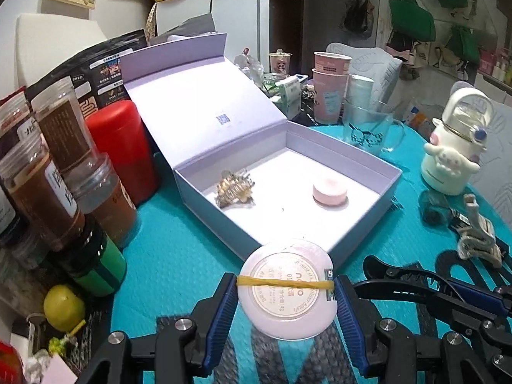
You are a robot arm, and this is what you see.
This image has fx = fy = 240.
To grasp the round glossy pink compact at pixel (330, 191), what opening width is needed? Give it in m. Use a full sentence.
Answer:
The round glossy pink compact at pixel (330, 191) is roughly 0.047 m across.
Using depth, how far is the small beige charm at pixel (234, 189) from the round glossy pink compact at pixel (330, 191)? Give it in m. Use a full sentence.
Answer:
As the crow flies, the small beige charm at pixel (234, 189) to the round glossy pink compact at pixel (330, 191) is 0.130 m.
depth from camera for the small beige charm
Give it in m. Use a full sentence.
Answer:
The z-distance from the camera to the small beige charm is 0.314 m.
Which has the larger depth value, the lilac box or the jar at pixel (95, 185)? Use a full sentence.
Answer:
Of the lilac box and the jar at pixel (95, 185), the more distant from the viewpoint is the lilac box.
